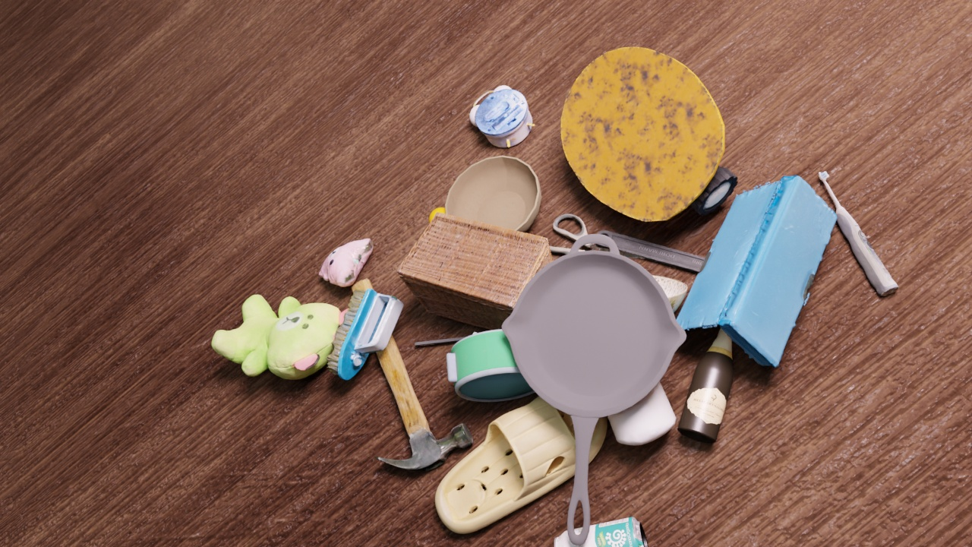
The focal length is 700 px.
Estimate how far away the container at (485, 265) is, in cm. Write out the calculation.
Opposite edges: (398, 272), (552, 257)
Actual size ≈ 21.9 cm
Apparent size = sqrt((552 - 398)^2 + (272 - 257)^2) = 155 px
Depth = focal length * actual size / apparent size = 700 * 21.9 / 155 = 98.9 cm
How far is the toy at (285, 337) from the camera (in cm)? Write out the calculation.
Opposite edges: (211, 338), (333, 349)
Actual size ≈ 19.0 cm
Apparent size = sqrt((333 - 211)^2 + (349 - 338)^2) = 122 px
Depth = focal length * actual size / apparent size = 700 * 19.0 / 122 = 109.0 cm
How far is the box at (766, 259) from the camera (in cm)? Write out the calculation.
Opposite edges: (803, 179), (729, 336)
Actual size ≈ 21.7 cm
Apparent size = sqrt((803 - 729)^2 + (336 - 179)^2) = 174 px
Depth = focal length * actual size / apparent size = 700 * 21.7 / 174 = 87.3 cm
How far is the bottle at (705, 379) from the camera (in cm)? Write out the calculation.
Opposite edges: (726, 333), (695, 440)
Actual size ≈ 13.6 cm
Apparent size = sqrt((726 - 695)^2 + (440 - 333)^2) = 111 px
Depth = focal length * actual size / apparent size = 700 * 13.6 / 111 = 85.8 cm
